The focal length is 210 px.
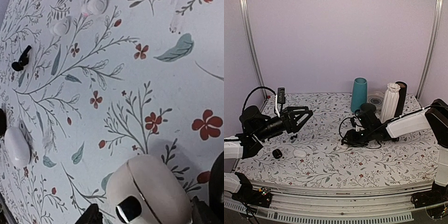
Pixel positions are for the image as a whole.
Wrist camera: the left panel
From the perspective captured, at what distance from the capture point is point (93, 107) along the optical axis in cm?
16.9

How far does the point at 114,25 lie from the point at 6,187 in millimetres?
355

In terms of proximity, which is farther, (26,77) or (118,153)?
(26,77)

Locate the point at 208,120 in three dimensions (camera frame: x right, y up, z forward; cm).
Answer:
(5.2, -0.5, 10.2)

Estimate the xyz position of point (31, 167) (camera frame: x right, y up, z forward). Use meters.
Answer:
(-0.108, -0.074, 0.256)

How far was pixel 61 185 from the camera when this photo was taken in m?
0.202

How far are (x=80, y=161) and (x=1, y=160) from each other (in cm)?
27.6

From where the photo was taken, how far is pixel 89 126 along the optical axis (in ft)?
0.563

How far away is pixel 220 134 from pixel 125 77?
77 mm

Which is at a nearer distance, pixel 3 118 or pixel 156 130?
pixel 156 130

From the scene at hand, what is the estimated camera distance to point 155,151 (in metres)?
0.125

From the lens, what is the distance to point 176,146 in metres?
0.115

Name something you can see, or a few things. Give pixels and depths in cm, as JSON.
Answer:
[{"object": "white pebble", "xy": [16, 147], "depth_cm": 24.7}]

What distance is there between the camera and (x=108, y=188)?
12.1cm

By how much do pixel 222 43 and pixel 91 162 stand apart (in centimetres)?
13.2

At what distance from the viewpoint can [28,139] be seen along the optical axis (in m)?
0.265

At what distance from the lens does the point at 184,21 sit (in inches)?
4.51

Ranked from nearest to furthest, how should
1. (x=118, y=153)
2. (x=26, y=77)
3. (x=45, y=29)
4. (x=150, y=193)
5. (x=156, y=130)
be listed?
(x=150, y=193)
(x=156, y=130)
(x=118, y=153)
(x=45, y=29)
(x=26, y=77)
